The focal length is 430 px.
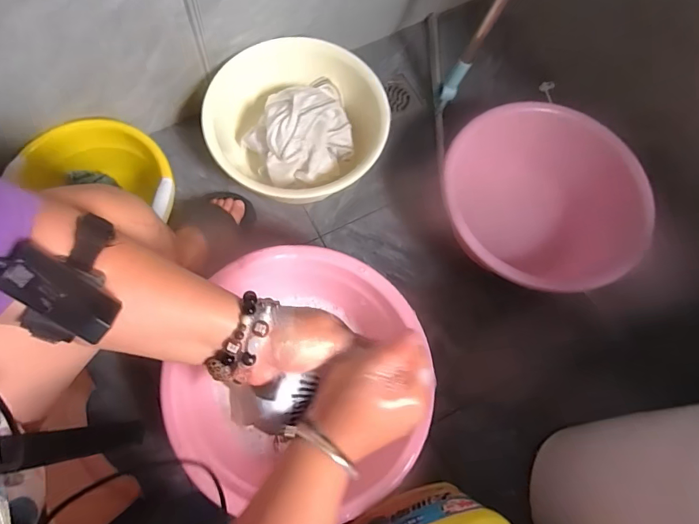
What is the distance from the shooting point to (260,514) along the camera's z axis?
0.963ft

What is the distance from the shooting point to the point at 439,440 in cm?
75.3

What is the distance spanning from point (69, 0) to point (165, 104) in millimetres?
245

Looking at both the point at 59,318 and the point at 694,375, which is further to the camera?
the point at 694,375

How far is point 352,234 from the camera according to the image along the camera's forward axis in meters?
0.847

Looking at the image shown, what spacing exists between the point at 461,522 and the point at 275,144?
64.2 centimetres

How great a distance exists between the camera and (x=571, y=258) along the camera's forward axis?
2.843 feet

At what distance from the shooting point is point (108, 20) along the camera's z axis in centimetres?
60.5

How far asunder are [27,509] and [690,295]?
0.978 metres

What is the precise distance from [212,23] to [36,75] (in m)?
0.289

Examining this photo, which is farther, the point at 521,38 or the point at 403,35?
the point at 403,35

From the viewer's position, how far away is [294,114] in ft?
2.554

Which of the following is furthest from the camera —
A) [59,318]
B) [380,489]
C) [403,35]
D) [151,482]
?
[403,35]

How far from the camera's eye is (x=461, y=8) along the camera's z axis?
1050 mm

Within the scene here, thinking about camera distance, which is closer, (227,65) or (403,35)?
(227,65)

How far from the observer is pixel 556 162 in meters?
0.829

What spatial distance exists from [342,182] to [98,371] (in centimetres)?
53.2

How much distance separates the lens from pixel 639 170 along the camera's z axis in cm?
78.6

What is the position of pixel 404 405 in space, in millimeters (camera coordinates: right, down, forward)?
(40, 108, 331)

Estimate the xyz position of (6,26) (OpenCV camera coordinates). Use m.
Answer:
(-0.460, -0.316, 0.532)

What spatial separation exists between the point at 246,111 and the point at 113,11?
0.979 ft

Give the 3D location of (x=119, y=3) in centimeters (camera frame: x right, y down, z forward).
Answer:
(-33.3, -37.4, 59.0)

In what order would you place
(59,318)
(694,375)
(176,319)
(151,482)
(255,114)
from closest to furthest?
(59,318) < (176,319) < (151,482) < (694,375) < (255,114)
